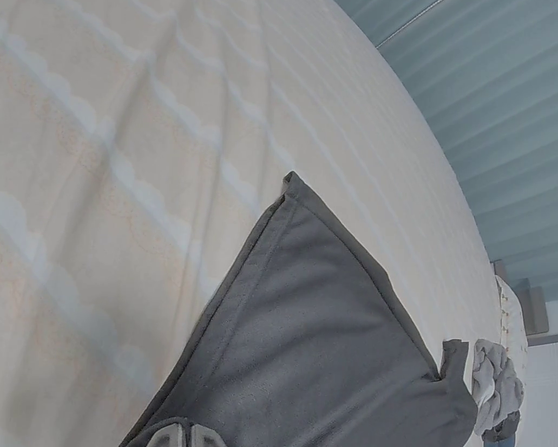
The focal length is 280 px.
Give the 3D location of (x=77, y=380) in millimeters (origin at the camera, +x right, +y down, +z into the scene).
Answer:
(-92, 72, 95)

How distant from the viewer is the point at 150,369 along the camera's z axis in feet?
0.403

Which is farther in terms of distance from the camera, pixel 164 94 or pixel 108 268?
pixel 164 94

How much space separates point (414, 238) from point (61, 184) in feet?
1.580

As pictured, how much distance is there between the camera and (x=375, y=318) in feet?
0.926

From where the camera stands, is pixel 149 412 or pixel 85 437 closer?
pixel 85 437

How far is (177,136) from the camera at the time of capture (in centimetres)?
19.4

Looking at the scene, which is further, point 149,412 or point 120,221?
point 120,221

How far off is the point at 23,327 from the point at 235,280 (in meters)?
0.129

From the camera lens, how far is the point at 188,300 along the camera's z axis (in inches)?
6.01

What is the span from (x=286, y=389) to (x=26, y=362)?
0.163m

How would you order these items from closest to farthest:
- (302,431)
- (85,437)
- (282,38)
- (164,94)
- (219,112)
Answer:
(85,437) < (302,431) < (164,94) < (219,112) < (282,38)

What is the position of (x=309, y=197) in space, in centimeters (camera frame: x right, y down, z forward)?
(2.8, -2.3, 26.3)

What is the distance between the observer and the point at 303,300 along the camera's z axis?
21.5 centimetres

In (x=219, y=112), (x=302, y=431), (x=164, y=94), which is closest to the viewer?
(x=302, y=431)

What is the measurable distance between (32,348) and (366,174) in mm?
411

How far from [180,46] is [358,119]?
31.5 cm

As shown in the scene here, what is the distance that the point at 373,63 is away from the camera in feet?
2.757

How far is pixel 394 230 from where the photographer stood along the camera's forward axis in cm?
40.8

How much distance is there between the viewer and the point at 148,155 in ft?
0.560

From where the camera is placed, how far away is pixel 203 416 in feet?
0.420

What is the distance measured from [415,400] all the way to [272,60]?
0.458 metres

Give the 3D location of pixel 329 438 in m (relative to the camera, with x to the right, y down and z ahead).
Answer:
(0.052, 0.164, 0.189)
